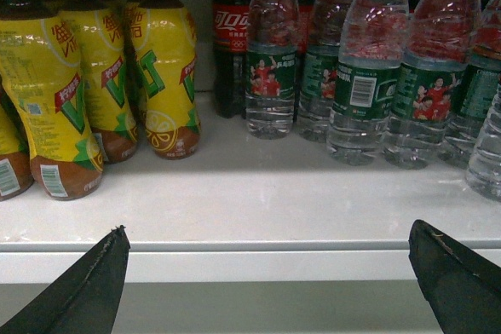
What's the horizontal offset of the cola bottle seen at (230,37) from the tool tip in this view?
Left 1.2 centimetres
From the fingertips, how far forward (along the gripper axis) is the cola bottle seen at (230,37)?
About 40.1 centimetres
